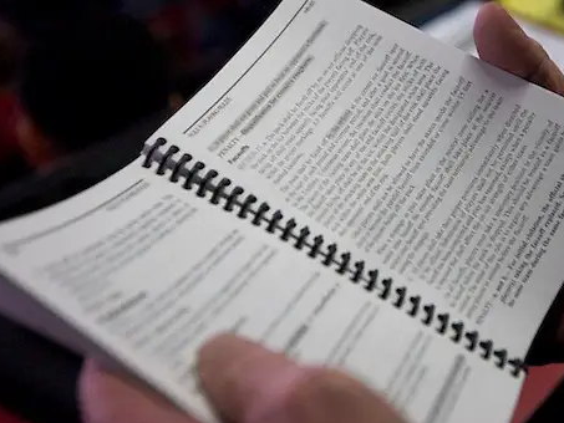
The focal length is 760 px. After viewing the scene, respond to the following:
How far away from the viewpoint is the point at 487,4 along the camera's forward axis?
581 mm

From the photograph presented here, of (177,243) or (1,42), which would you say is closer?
(177,243)

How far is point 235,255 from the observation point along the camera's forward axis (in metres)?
0.44

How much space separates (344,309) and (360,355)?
3 cm

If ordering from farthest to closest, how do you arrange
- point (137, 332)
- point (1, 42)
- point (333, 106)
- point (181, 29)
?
point (181, 29), point (1, 42), point (333, 106), point (137, 332)

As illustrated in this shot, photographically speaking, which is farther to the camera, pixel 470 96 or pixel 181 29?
pixel 181 29

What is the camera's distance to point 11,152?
1857 mm

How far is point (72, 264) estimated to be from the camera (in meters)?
0.40

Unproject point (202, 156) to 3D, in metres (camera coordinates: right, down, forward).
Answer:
(-0.05, -0.04, 0.50)

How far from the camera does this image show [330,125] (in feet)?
1.71

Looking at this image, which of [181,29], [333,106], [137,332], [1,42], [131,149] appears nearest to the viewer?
[137,332]

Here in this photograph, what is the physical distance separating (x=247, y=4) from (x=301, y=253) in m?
1.95

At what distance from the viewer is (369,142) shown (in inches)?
20.5

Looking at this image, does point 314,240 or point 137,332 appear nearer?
point 137,332

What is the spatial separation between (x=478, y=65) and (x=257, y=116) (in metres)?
0.17

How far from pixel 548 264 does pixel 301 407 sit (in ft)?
0.78

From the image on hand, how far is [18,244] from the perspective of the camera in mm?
396

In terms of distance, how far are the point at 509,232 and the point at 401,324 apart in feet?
0.37

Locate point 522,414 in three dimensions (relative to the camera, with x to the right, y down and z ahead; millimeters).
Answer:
(209, 177, 653)

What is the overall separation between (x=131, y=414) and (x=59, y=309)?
6 cm

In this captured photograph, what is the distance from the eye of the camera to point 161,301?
0.40m

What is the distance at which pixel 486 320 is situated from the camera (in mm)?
464

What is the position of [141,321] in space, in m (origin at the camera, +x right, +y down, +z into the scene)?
(-0.07, 0.05, 0.38)
